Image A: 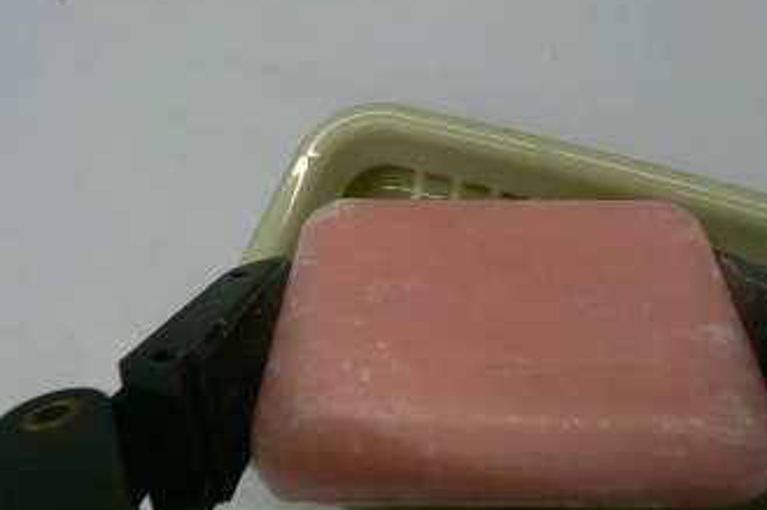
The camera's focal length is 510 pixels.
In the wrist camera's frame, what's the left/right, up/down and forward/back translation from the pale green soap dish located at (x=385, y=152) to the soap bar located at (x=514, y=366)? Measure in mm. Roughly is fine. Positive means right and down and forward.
[+25, +42, -56]

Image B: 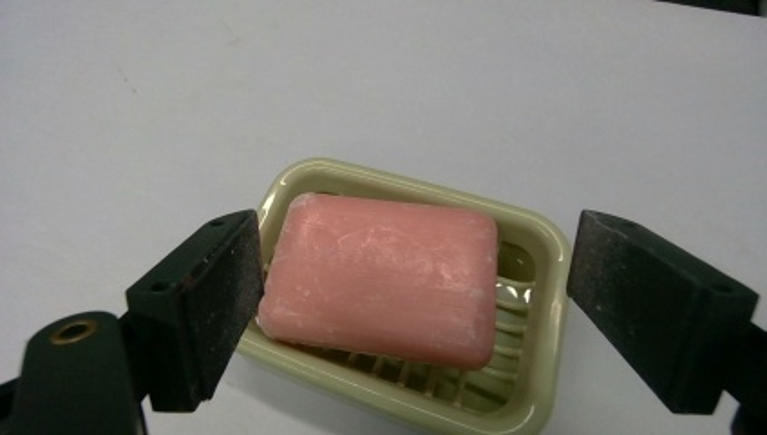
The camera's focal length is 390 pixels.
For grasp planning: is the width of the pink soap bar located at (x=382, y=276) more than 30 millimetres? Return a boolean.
True

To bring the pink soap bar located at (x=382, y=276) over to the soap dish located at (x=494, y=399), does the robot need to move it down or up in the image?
down

